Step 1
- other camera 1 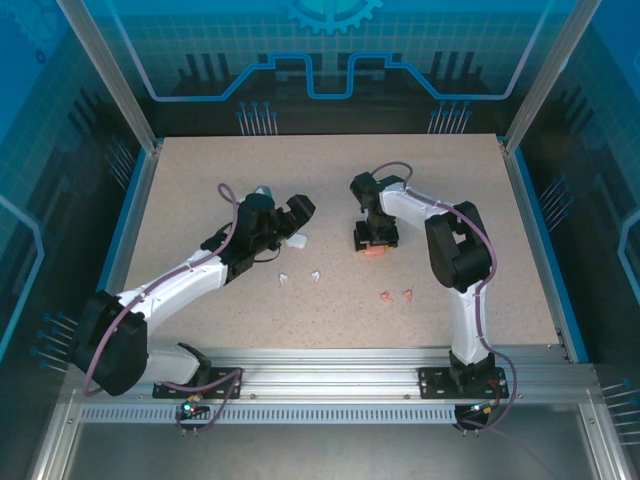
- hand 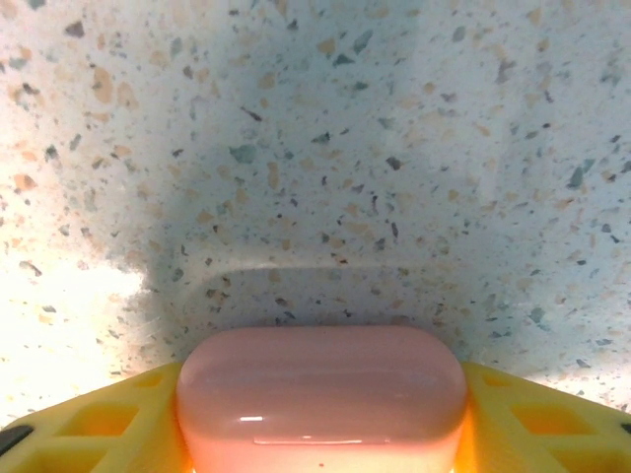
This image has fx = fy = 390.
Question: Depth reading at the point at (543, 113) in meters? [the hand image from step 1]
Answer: 0.067 m.

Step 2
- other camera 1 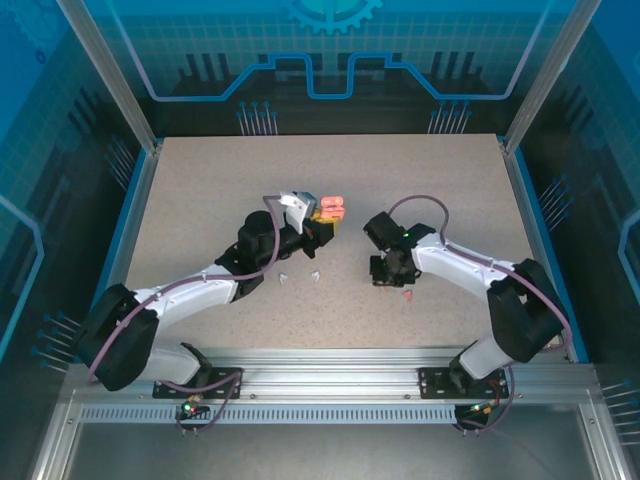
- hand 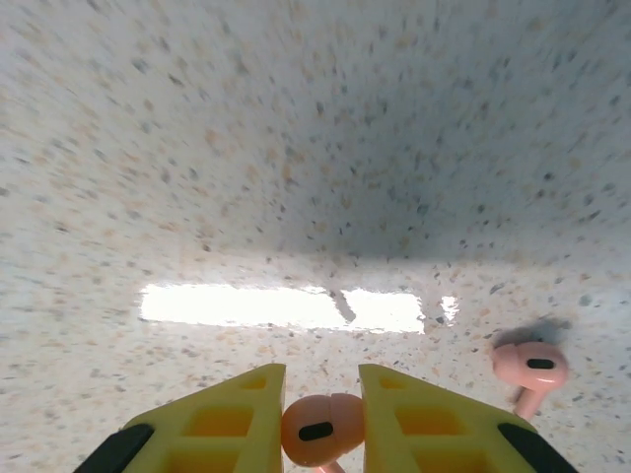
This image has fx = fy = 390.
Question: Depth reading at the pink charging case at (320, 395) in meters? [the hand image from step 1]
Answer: 0.069 m.

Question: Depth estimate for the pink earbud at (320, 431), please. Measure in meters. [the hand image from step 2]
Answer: 0.083 m.

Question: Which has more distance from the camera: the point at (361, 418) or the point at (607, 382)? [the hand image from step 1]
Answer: The point at (607, 382).

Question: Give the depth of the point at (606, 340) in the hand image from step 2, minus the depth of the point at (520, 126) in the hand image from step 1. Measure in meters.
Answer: 0.060 m.

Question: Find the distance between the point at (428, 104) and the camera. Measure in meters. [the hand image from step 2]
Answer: 0.112 m.

